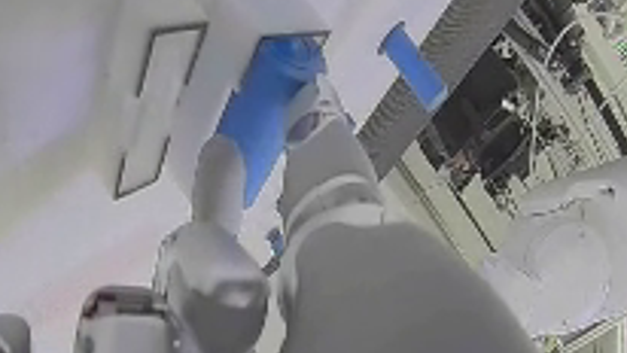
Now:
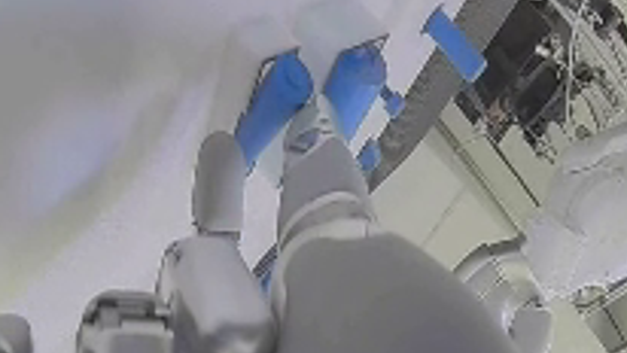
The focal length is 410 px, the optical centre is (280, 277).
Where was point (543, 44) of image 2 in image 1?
[509, 98]
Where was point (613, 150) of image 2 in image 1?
[577, 195]
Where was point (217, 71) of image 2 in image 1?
[117, 45]
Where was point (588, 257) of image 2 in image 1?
[544, 305]
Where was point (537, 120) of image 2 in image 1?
[499, 172]
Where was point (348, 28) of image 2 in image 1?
[284, 16]
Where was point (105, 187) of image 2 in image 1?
out of view
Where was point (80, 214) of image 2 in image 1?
out of view
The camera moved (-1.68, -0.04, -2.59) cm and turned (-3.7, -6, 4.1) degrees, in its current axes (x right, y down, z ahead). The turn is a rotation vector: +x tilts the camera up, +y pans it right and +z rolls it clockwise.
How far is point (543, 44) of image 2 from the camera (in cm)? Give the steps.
Same point in image 1: (509, 98)
Lens distortion: too large to triangulate
Depth by eye ≈ 135.4 cm
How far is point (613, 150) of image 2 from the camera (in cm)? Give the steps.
Same point in image 1: (577, 195)
Lens distortion: too large to triangulate
Depth by eye ≈ 28.5 cm
